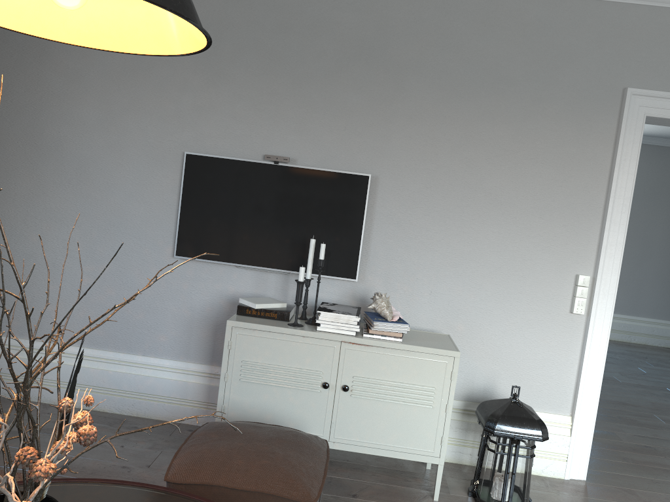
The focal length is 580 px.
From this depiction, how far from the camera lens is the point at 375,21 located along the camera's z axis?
3.21m

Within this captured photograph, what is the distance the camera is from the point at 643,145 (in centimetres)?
765

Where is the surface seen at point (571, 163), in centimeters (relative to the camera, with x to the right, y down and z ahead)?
(130, -46, 320)

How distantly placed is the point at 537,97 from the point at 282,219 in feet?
5.12

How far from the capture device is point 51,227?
3408 millimetres

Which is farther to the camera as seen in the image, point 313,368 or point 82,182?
point 82,182

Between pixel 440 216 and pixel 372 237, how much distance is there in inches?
15.6

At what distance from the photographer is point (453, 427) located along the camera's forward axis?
10.8ft

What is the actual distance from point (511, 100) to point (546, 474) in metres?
2.11

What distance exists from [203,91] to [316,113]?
25.9 inches

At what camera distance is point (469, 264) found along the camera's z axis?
129 inches

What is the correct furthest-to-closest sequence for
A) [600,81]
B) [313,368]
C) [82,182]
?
[82,182]
[600,81]
[313,368]

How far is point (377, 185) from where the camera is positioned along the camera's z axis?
3274 millimetres

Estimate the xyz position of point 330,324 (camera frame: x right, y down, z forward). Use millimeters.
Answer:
(-24, 382, 2866)

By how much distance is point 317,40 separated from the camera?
3.24 metres

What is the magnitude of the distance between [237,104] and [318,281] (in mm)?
1130

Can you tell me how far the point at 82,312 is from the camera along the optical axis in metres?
3.43

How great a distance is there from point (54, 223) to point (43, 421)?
1.12 m

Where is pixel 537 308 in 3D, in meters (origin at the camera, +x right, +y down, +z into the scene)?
(1.14, 0.35, 3.27)

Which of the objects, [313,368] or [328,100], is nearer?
[313,368]

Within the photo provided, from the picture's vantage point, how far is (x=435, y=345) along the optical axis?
113 inches

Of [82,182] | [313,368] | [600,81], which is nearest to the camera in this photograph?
[313,368]
